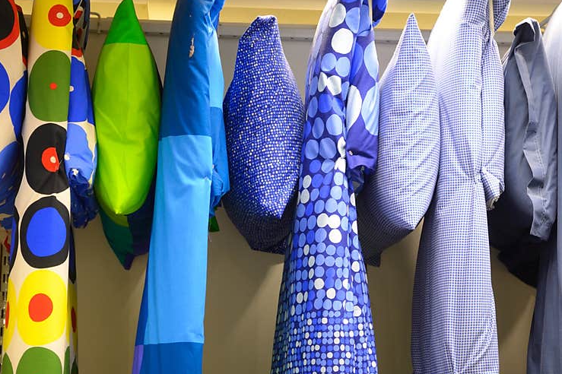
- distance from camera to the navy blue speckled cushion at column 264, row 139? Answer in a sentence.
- The distance from the camera to the navy blue speckled cushion at column 264, row 139 is 2.76 meters.
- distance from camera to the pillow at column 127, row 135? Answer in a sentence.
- The distance from the camera to the pillow at column 127, row 135 is 2.67 meters.
